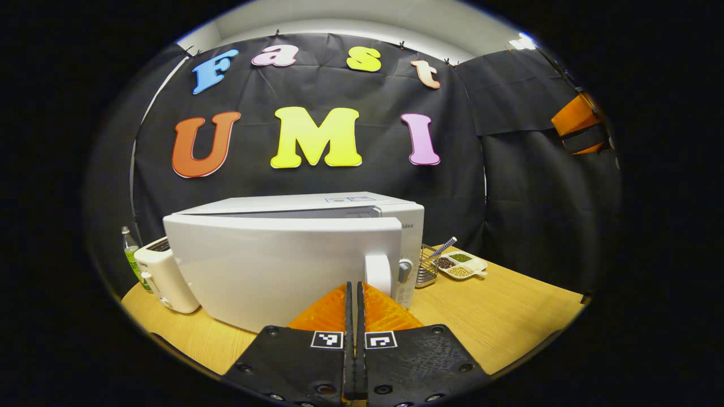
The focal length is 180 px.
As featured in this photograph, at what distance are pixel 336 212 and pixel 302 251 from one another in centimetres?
9.7

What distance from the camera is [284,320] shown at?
15.7 centimetres

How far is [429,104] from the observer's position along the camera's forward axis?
720 millimetres

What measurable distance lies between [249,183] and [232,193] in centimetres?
7.8

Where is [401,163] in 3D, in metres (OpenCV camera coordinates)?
(0.165, -0.206, 0.721)

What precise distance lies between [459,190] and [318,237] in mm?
816

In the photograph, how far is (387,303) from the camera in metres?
0.103

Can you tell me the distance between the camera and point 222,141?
0.476 metres

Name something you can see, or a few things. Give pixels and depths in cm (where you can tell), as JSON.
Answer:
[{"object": "wooden table", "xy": [509, 305]}, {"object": "small bottle", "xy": [130, 254]}, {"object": "wire basket", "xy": [427, 271]}, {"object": "white microwave", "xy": [317, 204]}, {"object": "white toaster", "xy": [167, 277]}, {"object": "white handle", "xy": [378, 274], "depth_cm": 13.9}]

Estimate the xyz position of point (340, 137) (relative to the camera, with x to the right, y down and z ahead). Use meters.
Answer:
(-0.084, -0.308, 0.655)

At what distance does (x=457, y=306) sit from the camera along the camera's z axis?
29.8cm

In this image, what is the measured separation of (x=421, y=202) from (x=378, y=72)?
29.96 inches

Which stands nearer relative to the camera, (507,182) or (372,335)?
(372,335)

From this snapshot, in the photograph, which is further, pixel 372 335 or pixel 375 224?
pixel 375 224

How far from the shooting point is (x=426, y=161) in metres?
0.738

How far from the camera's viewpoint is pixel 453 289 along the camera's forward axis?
371mm

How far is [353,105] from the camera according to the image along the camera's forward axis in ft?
2.152
